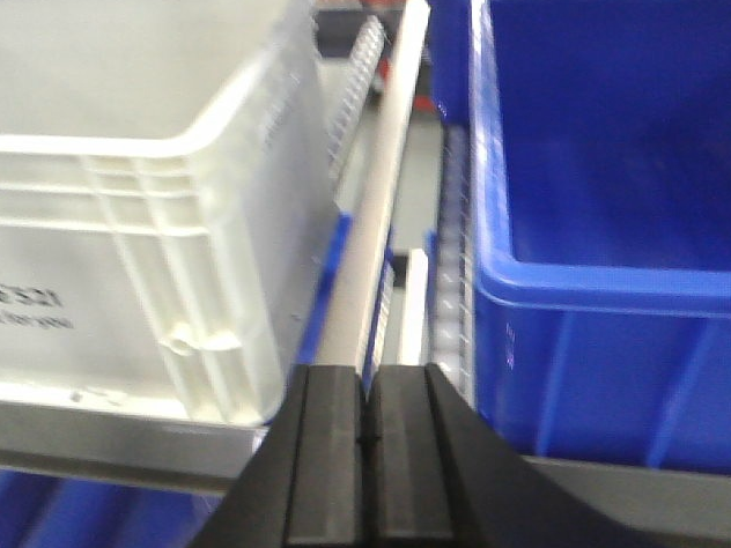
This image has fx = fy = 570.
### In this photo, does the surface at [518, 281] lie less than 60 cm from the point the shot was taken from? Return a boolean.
True

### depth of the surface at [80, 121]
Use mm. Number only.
586

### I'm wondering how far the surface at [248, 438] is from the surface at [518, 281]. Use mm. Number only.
227

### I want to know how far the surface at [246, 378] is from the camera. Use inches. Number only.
14.7

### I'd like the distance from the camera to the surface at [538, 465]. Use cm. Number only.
35.9

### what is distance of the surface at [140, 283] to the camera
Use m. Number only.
0.332

